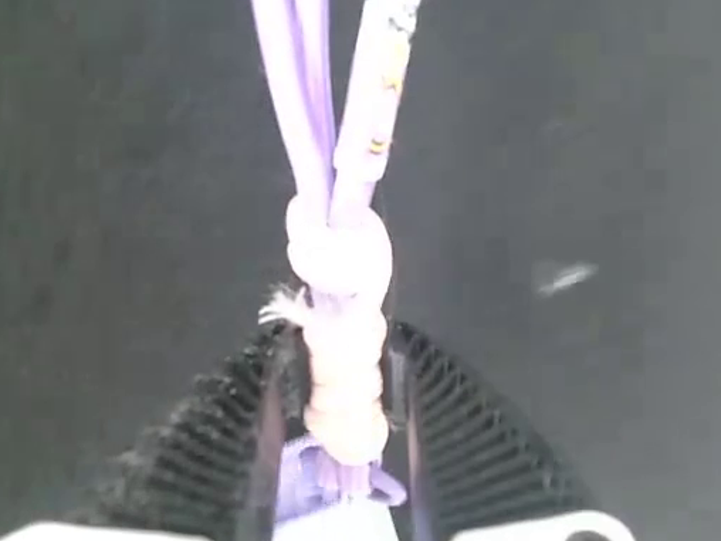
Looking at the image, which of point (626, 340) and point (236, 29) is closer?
point (236, 29)

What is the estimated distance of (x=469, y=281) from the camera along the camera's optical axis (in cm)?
24.1

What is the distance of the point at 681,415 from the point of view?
11.22 inches

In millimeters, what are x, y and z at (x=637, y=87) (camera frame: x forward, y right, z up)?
(237, 104, 69)

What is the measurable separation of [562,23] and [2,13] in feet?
0.578

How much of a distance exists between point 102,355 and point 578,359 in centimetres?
18.0

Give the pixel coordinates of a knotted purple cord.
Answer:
[310, 91]

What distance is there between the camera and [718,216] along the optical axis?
262mm

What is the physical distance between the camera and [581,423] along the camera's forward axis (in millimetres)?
271

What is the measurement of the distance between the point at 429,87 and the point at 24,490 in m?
0.188

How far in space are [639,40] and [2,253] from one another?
0.745 feet

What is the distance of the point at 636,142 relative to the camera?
9.58 inches

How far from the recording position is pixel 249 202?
212 millimetres

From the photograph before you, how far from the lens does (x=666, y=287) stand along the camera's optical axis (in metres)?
0.265

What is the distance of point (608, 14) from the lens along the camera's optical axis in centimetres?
22.7

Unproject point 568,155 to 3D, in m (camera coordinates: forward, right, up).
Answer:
(0.237, 0.078, 0.043)
